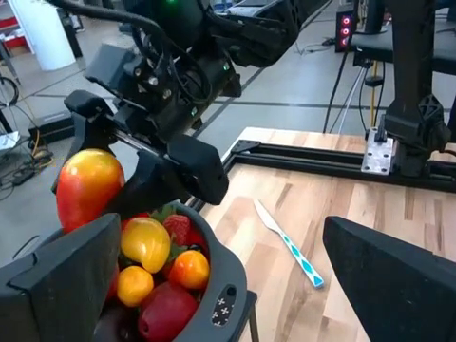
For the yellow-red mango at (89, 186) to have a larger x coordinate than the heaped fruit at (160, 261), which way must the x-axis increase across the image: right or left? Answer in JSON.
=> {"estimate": "left"}
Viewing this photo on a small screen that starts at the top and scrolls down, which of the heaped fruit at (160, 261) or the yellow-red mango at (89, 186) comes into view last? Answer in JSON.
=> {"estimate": "the heaped fruit"}
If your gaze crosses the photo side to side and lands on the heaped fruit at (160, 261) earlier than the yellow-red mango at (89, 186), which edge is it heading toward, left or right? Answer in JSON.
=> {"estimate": "left"}
